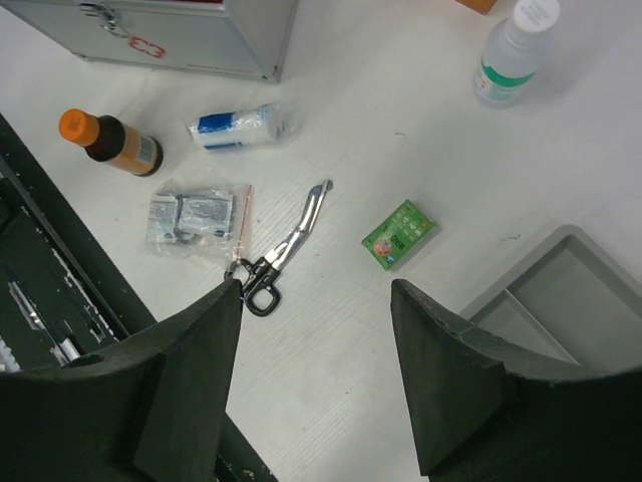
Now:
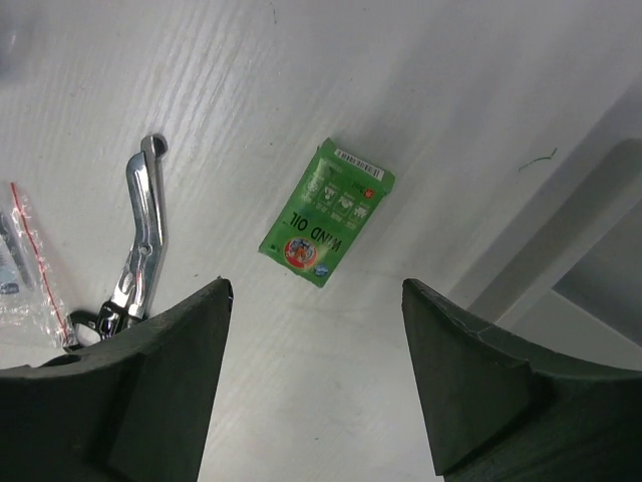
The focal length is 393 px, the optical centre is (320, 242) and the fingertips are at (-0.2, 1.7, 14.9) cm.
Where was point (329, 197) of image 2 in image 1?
[405, 221]
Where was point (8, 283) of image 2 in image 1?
[219, 230]
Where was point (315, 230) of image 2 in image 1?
[394, 236]
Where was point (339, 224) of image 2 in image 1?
[406, 236]
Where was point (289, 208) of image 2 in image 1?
[384, 223]
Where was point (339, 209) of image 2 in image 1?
[408, 228]
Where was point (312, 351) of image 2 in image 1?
[365, 320]
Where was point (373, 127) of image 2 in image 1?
[432, 201]
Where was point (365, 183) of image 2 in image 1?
[424, 219]
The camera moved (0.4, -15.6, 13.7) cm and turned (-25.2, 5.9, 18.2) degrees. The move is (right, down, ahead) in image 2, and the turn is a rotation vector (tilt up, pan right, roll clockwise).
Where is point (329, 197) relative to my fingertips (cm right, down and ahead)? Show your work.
Match in image 1: (405, 221)
Lens distortion: small
Corrected for the turn = (405, 221) rotated by (25.2, -5.9, -18.2) degrees = (331, 12)
Disparity in y = 12 - 197 = -185 px
Pixels from centre = 12 - 242 = -230 px
Depth = (focal length * move down - pixels from centre * move ahead) / disparity = (393 * (-15.6) - (-230) * 13.7) / (-185) = (-6130.8 - (-3151)) / (-185) = -2979.8 / (-185) = 16.1 cm
Right of the camera = (x - centre x) * depth / focal length = (329 - 320) * 16.1 / 393 = 0.4 cm
Down from the camera = (y - centre y) * depth / focal length = (197 - 242) * 16.1 / 393 = -1.8 cm
Offset = (right, down, depth) - fingertips = (0.4, -1.8, 16.1) - (-0.2, 1.7, 14.9) = (0.6, -3.5, 1.2) cm
Between the fingers? no
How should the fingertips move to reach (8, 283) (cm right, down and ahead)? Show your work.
Match in image 1: (219, 230)
Lens distortion: small
Corrected for the turn = (219, 230) rotated by (25.2, -5.9, -18.2) degrees = (133, 88)
Disparity in y = 88 - 283 = -195 px
Pixels from centre = 88 - 242 = -154 px
Depth = (focal length * move down - pixels from centre * move ahead) / disparity = (393 * (-15.6) - (-154) * 13.7) / (-195) = (-6130.8 - (-2109.8)) / (-195) = -4021 / (-195) = 20.6 cm
Right of the camera ~ -16.6 cm
Down from the camera ~ 2.2 cm
Offset = (right, down, depth) - fingertips = (-16.6, 2.2, 20.6) - (-0.2, 1.7, 14.9) = (-16.4, 0.5, 5.7) cm
Between the fingers? no
